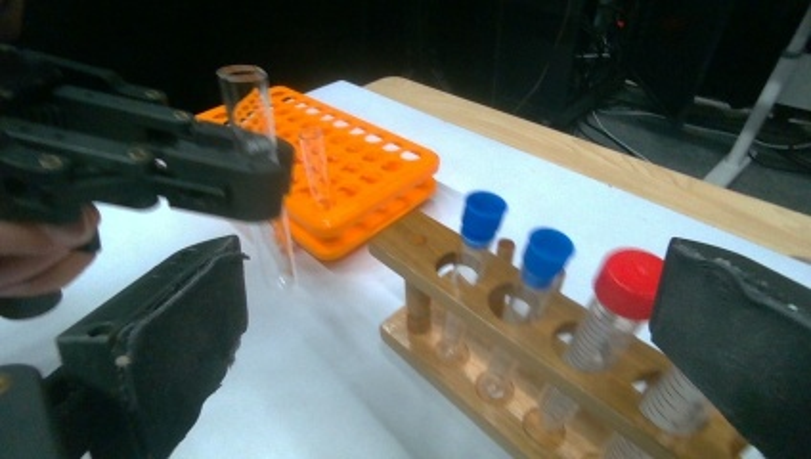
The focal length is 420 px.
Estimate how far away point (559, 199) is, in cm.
36.0
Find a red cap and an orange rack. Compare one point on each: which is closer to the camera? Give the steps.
Red cap: at (626, 282), depth ~ 11.8 cm
Orange rack: at (381, 167), depth ~ 33.0 cm
Depths: 11.8 < 33.0
Closer: red cap
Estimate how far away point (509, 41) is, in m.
1.428
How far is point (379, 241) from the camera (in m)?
0.204
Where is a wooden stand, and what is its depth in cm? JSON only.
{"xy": [416, 245], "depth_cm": 20.1}
